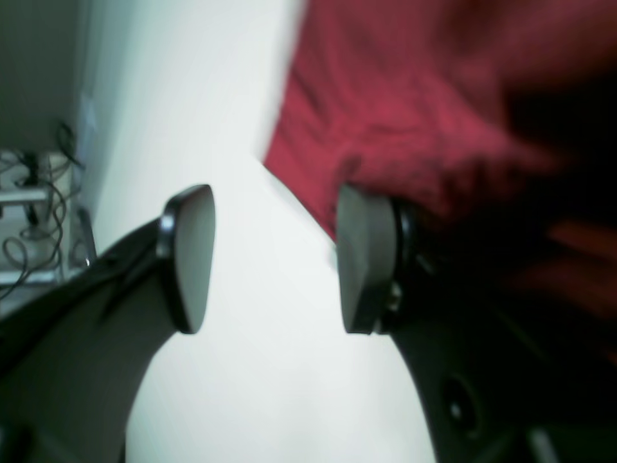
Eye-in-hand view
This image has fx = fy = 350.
Check: pixel (186, 90) nearer than 50cm to camera? True or false?
True.

Can you tell how far pixel (89, 152) is from the camera? Roughly is fine.
About 74cm.

Less than 7cm from the camera: is that where pixel (586, 45) is? True or false?
False.

Does the gap between the lens and pixel (463, 378) exceed 5cm? True or false?
True.

closer to camera: pixel (8, 116) or pixel (436, 376)?
Pixel (436, 376).

From the camera, how far is pixel (51, 150)? Roughly is fine.
About 73cm.

